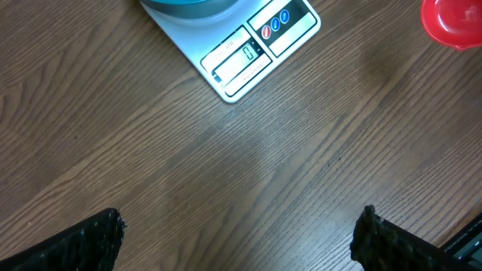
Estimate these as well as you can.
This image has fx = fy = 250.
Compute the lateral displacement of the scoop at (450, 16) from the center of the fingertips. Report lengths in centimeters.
15.8 cm to the right.
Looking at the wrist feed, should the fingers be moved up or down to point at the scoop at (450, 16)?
Up.
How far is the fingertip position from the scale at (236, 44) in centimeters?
23.6 cm.
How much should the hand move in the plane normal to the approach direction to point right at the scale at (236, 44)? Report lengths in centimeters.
0.6 cm to the left; 4.3 cm up.
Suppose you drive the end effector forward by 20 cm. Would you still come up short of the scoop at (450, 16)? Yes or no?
No.
